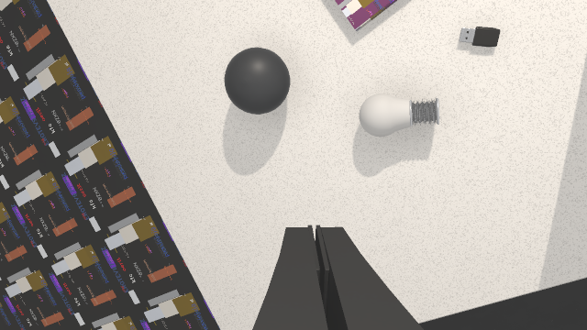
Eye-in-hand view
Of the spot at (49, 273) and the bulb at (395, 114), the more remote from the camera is the spot at (49, 273).
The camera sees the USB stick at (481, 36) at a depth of 36.6 cm.
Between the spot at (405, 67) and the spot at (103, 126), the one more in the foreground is the spot at (405, 67).
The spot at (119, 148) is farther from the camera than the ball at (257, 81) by 98.1 cm.
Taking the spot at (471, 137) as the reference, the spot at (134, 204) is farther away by 99.7 cm.
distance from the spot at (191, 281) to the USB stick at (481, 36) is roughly 126.1 cm
